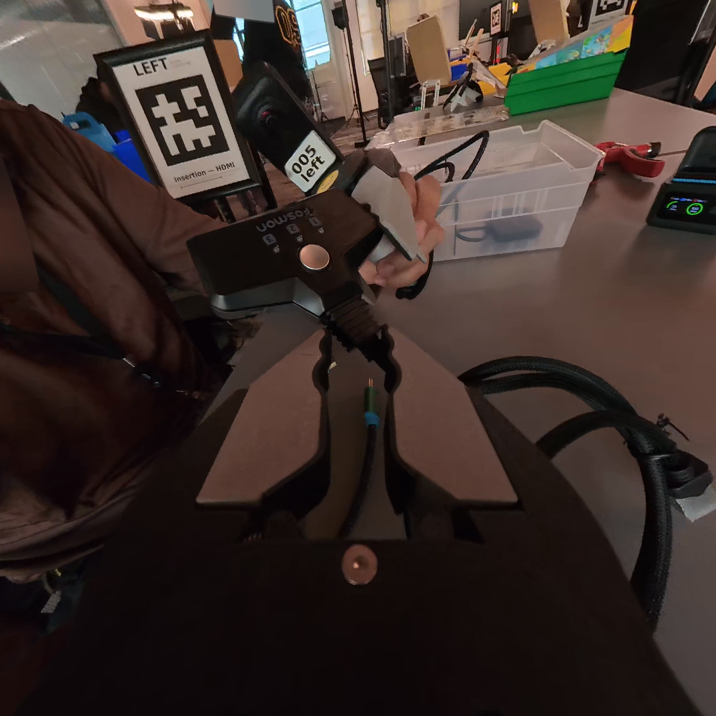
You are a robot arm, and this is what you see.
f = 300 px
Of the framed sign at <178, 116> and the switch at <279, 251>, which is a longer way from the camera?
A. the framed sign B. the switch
A
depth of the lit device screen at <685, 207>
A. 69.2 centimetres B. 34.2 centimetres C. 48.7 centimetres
B
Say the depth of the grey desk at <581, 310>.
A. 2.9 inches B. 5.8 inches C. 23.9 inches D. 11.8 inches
D
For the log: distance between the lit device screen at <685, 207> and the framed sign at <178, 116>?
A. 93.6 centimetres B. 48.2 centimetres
A
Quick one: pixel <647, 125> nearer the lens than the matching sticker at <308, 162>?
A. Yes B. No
B
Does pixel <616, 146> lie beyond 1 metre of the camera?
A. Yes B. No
B
